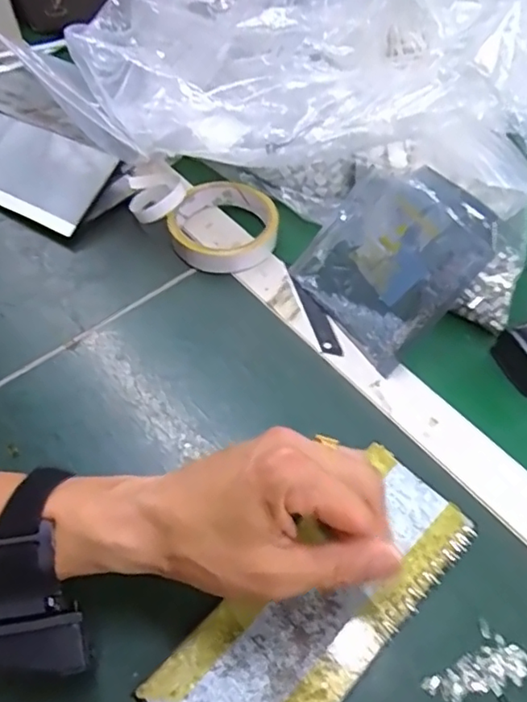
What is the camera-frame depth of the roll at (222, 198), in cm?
49.5
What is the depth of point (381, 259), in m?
0.426
